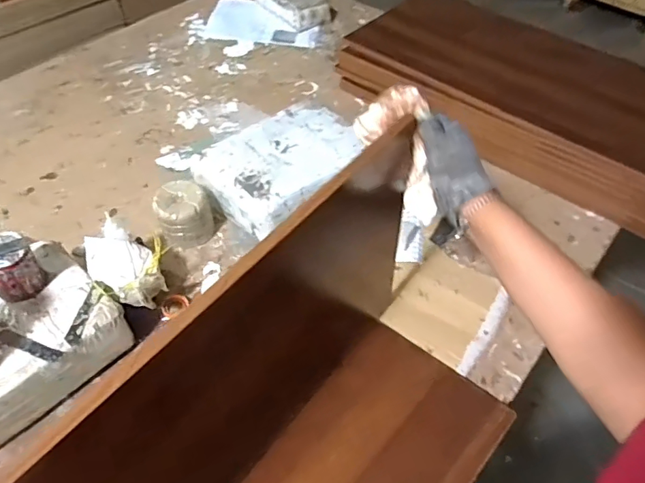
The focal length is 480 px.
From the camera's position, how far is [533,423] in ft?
4.555

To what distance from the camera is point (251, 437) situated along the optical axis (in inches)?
22.28

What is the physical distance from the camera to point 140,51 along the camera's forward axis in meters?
1.249

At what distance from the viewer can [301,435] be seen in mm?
588

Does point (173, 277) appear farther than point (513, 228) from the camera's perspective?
Yes

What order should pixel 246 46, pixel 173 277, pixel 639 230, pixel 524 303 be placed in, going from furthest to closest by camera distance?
pixel 246 46, pixel 639 230, pixel 173 277, pixel 524 303

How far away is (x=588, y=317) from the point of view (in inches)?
15.74

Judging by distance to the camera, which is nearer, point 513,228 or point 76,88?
point 513,228

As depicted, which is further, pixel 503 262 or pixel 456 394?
pixel 456 394

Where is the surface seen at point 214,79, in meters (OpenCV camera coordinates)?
(-0.266, -0.395, 1.193)

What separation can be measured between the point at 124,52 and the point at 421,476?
3.911 ft

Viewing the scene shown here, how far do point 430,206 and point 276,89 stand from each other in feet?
2.556

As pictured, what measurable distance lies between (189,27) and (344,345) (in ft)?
3.544

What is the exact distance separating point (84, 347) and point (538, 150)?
85.4cm

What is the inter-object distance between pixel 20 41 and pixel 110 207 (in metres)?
1.249

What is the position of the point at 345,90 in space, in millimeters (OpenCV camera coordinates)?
(54, -361, 1178)

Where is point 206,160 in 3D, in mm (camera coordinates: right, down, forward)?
(-205, -143, 852)

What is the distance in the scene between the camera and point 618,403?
1.252 feet

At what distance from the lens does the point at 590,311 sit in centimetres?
40.1

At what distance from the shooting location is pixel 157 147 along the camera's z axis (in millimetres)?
1026

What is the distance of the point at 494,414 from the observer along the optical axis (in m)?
0.609

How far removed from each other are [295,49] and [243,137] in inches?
20.00

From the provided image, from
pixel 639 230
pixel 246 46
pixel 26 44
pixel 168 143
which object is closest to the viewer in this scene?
pixel 639 230
